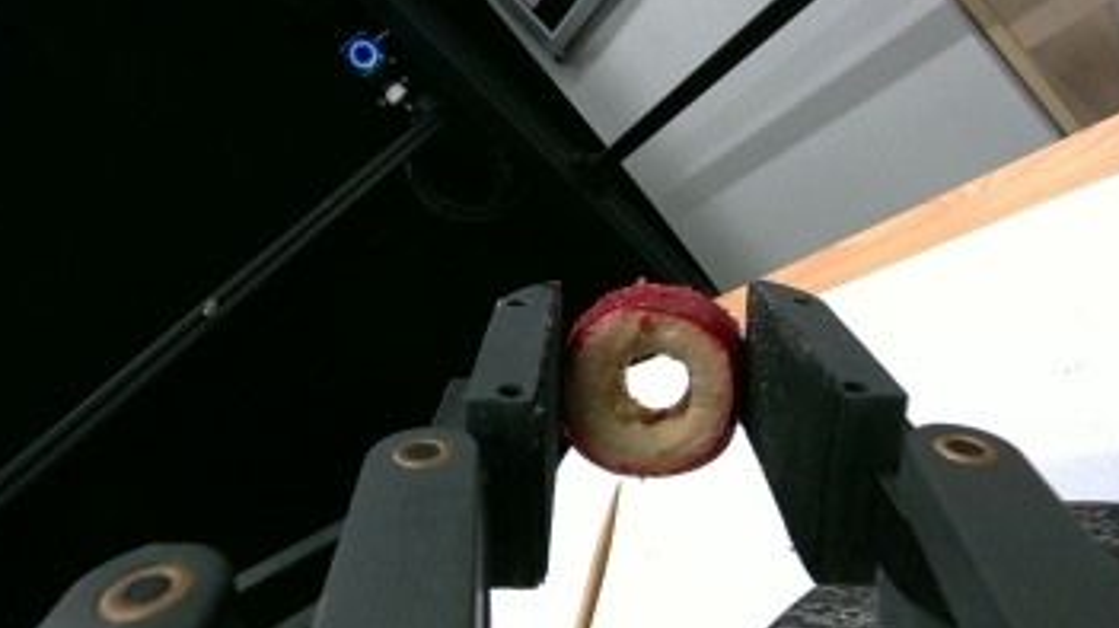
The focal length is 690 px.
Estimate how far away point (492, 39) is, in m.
1.57
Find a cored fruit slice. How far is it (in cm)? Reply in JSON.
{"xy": [645, 320], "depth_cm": 10.6}
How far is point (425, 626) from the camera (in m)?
0.05
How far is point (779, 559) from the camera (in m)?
0.29
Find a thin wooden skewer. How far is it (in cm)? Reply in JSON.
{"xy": [610, 521], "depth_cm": 43.6}
